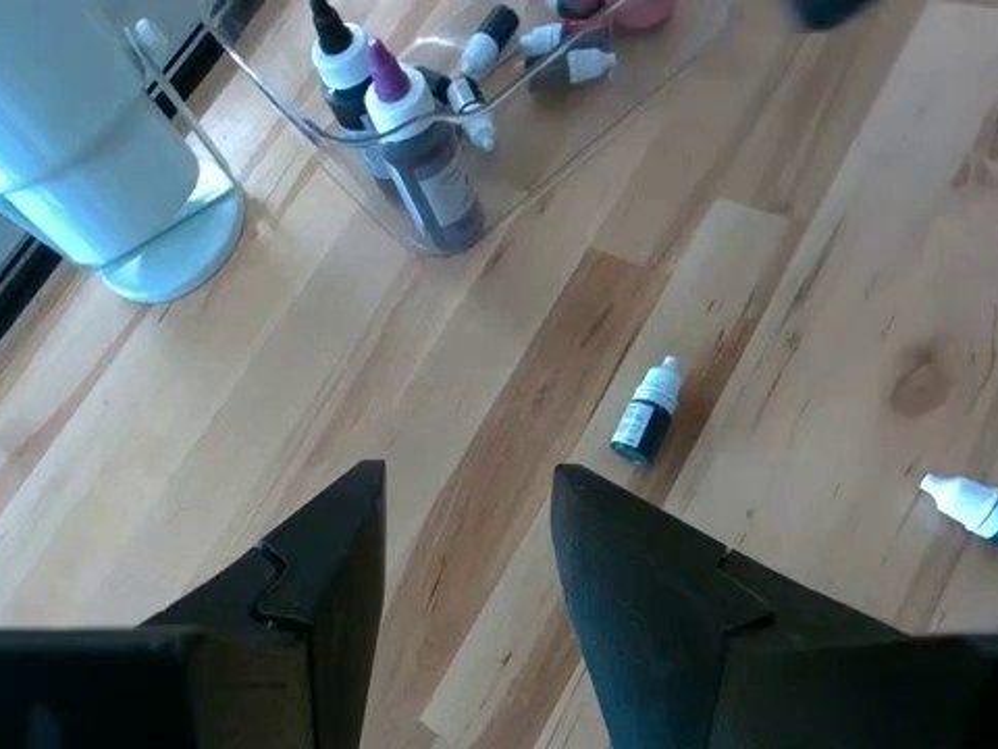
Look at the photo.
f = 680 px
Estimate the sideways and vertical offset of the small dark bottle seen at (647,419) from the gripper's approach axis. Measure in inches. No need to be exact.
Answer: The gripper should go 3in to the right and 2in down.
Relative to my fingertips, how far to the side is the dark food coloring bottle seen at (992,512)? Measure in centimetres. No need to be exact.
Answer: That's 19cm to the right.
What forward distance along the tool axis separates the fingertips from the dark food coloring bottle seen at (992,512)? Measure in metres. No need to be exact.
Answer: Around 0.11m forward.
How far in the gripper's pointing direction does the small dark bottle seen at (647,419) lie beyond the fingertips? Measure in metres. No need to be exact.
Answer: Around 0.16m forward.
